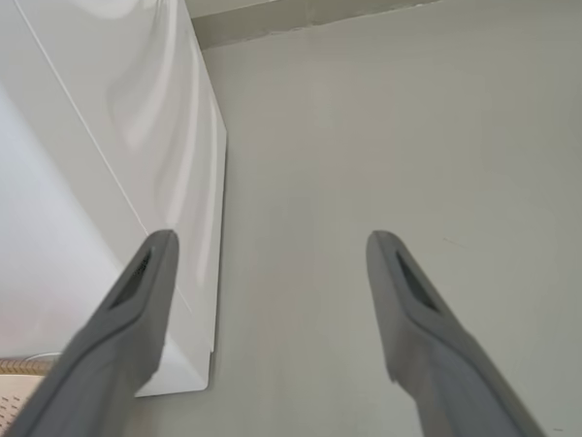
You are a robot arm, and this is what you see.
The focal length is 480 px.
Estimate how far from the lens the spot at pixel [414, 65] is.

34.6 in

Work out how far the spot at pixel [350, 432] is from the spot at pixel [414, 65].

26.0 in

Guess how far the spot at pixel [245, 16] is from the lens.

40.5 in

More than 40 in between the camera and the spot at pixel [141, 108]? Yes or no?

No

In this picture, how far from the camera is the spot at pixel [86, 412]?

2.5 in

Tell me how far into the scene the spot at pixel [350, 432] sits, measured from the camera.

18.2 in

